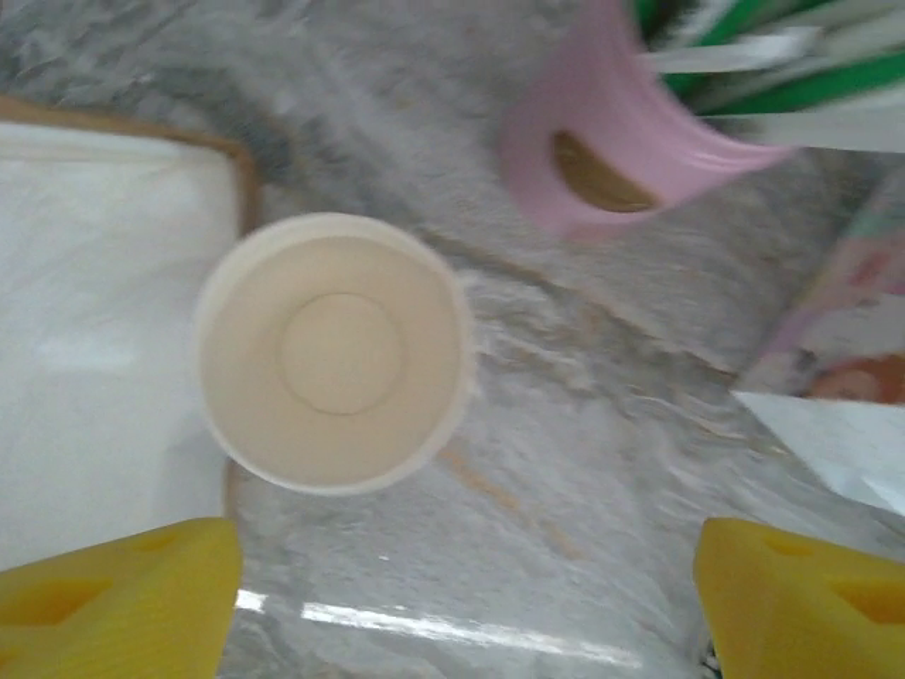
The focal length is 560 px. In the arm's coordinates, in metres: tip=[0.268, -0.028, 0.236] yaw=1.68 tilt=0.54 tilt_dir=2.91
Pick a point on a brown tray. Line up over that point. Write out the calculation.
Brown tray: pixel (243, 176)
Where the gripper would land: (413, 466)
Error right in the image ~ -0.074 m
Error up in the image ~ 0.129 m
Image right, in the arm's axes = (cos(yaw), sin(yaw)) = (cos(1.68), sin(1.68)) = (-0.109, 0.994)
Image up, in the arm's axes = (-sin(yaw), cos(yaw)) = (-0.994, -0.109)
Move = error right * image right + error up * image up = -0.074 * (-0.109, 0.994) + 0.129 * (-0.994, -0.109) = (-0.120, -0.088) m
Goal = tip + move = (0.268, -0.028) + (-0.120, -0.088) = (0.148, -0.116) m
Length of the move = sqrt((-0.120)**2 + (-0.088)**2) = 0.149 m
Lined up to begin with (within 0.02 m)? 0.149 >= 0.02, so no
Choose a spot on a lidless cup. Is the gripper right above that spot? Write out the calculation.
Lidless cup: pixel (335, 354)
Where the gripper would land: (413, 466)
Error right in the image ~ -0.029 m
Error up in the image ~ 0.041 m
Image right, in the arm's axes = (cos(yaw), sin(yaw)) = (cos(1.68), sin(1.68)) = (-0.109, 0.994)
Image up, in the arm's axes = (-sin(yaw), cos(yaw)) = (-0.994, -0.109)
Move = error right * image right + error up * image up = -0.029 * (-0.109, 0.994) + 0.041 * (-0.994, -0.109) = (-0.038, -0.033) m
Goal = tip + move = (0.268, -0.028) + (-0.038, -0.033) = (0.230, -0.061) m
Length of the move = sqrt((-0.038)**2 + (-0.033)**2) = 0.050 m
Lined up (within 0.02 m)? 0.050 >= 0.02, so no
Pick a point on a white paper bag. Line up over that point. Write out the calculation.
White paper bag: pixel (849, 340)
Where the gripper would land: (413, 466)
Error right in the image ~ 0.261 m
Error up in the image ~ 0.048 m
Image right, in the arm's axes = (cos(yaw), sin(yaw)) = (cos(1.68), sin(1.68)) = (-0.109, 0.994)
Image up, in the arm's axes = (-sin(yaw), cos(yaw)) = (-0.994, -0.109)
Move = error right * image right + error up * image up = 0.261 * (-0.109, 0.994) + 0.048 * (-0.994, -0.109) = (-0.076, 0.254) m
Goal = tip + move = (0.268, -0.028) + (-0.076, 0.254) = (0.192, 0.226) m
Length of the move = sqrt((-0.076)**2 + 0.254**2) = 0.265 m
Lined up to begin with (within 0.02 m)? 0.265 >= 0.02, so no
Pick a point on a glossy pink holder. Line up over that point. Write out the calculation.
Glossy pink holder: pixel (622, 157)
Where the gripper would land: (413, 466)
Error right in the image ~ 0.090 m
Error up in the image ~ 0.119 m
Image right, in the arm's axes = (cos(yaw), sin(yaw)) = (cos(1.68), sin(1.68)) = (-0.109, 0.994)
Image up, in the arm's axes = (-sin(yaw), cos(yaw)) = (-0.994, -0.109)
Move = error right * image right + error up * image up = 0.090 * (-0.109, 0.994) + 0.119 * (-0.994, -0.109) = (-0.128, 0.076) m
Goal = tip + move = (0.268, -0.028) + (-0.128, 0.076) = (0.140, 0.048) m
Length of the move = sqrt((-0.128)**2 + 0.076**2) = 0.149 m
Lined up to begin with (within 0.02 m)? 0.149 >= 0.02, so no
